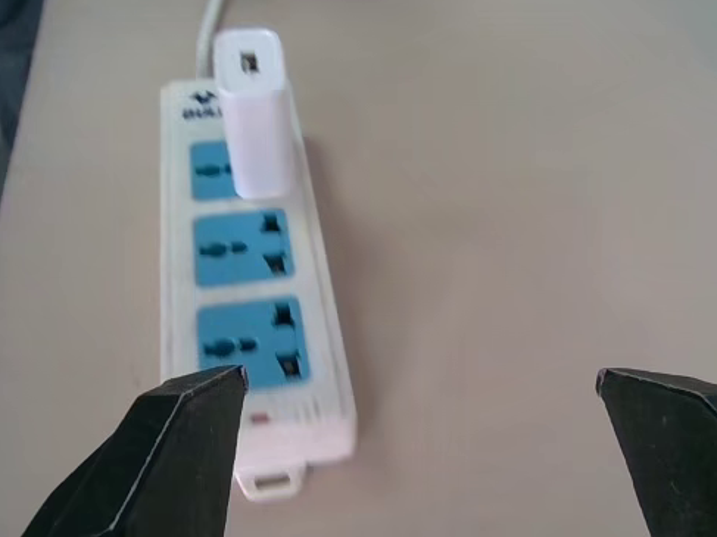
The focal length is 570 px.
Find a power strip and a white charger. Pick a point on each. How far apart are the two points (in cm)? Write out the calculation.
Power strip: at (248, 299), depth: about 18.2 cm
White charger: at (252, 81), depth: about 17.6 cm
Difference in the image plane: about 6.9 cm
Depth difference = 18.2 - 17.6 = 0.6 cm
Distance = sqrt(difference in the image plane^2 + depth difference^2) = sqrt(6.9^2 + 0.6^2) = 6.9 cm
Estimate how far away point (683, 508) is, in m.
0.077
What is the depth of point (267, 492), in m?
0.188
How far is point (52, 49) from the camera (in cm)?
30.4
